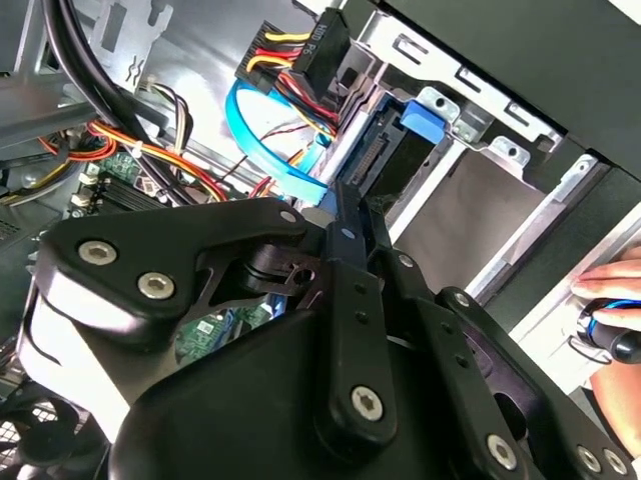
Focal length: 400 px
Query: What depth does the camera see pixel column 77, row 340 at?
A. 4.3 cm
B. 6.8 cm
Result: B
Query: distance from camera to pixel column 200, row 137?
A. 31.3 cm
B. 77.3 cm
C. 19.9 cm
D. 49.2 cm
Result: A
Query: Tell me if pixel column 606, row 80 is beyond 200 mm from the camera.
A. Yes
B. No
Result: B
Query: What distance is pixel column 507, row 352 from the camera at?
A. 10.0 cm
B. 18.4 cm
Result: A
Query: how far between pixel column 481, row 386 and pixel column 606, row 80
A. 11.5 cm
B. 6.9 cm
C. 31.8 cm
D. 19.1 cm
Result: A
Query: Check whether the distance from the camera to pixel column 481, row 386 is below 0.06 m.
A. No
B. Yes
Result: A
